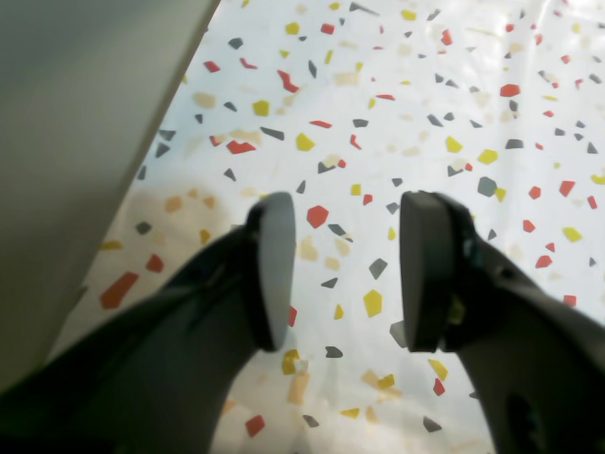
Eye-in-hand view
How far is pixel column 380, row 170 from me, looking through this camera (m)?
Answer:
0.238m
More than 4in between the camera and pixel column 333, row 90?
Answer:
yes
